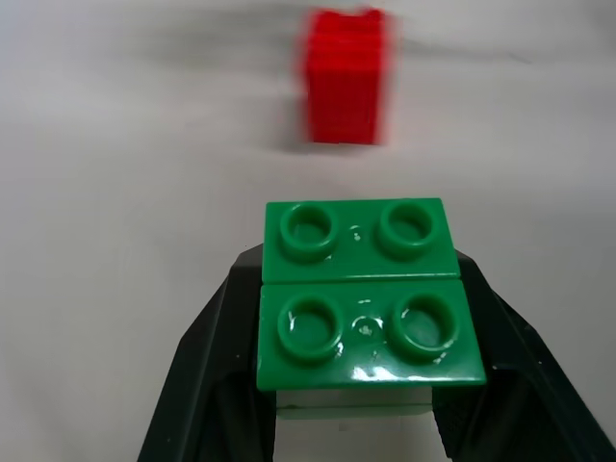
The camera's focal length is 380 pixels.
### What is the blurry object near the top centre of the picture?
A red toy block

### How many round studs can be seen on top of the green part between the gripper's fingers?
Four

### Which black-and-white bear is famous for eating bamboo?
The giant panda

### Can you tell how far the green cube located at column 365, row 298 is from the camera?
The green cube located at column 365, row 298 has a depth from the camera of 66 mm.

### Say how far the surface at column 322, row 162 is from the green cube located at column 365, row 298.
A straight line from the surface at column 322, row 162 to the green cube located at column 365, row 298 would be 92 mm long.

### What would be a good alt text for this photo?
Black gripper fingers hold green toy bricks above a pale surface, with a blurry red block beyond.

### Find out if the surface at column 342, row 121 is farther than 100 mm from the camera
yes

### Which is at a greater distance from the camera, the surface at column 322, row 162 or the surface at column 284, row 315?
Out of the surface at column 322, row 162 and the surface at column 284, row 315, the one further from the camera is the surface at column 322, row 162.

